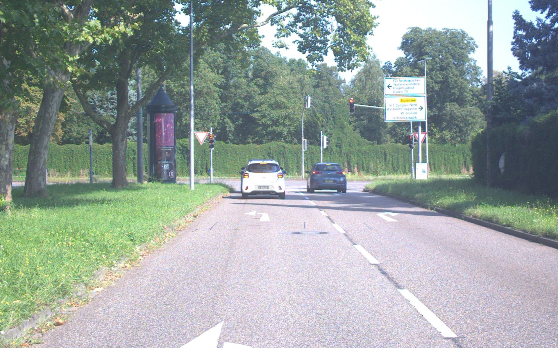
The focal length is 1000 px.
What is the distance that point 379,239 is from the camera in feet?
61.5

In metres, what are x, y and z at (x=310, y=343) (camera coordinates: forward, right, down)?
(8.17, 0.27, 1.41)

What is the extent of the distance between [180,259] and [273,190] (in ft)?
76.0

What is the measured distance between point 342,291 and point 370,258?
12.7ft

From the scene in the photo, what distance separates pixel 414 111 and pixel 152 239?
3787cm

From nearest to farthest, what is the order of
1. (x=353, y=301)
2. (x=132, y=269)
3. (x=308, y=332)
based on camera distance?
(x=308, y=332) → (x=353, y=301) → (x=132, y=269)

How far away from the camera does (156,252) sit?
618 inches

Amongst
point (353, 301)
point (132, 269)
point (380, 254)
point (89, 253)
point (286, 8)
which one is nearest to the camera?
point (353, 301)

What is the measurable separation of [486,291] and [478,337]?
314 cm

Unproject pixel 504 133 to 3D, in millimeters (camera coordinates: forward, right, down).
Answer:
(40835, 9333, -1517)

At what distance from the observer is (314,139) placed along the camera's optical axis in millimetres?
78652

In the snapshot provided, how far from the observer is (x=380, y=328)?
28.7ft

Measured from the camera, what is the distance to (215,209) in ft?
98.1

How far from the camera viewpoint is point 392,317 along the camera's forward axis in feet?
31.0

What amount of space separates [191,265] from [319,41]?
32.9 meters

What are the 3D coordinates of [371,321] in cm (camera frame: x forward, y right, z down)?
(926, 88, 139)

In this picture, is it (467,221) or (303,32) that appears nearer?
(467,221)

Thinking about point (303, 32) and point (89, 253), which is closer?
point (89, 253)

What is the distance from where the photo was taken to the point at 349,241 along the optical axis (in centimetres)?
1787

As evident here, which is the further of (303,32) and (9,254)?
(303,32)

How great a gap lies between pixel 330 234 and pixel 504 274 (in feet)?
22.9

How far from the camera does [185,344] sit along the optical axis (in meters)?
7.92

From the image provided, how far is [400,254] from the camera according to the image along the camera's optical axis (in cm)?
1561
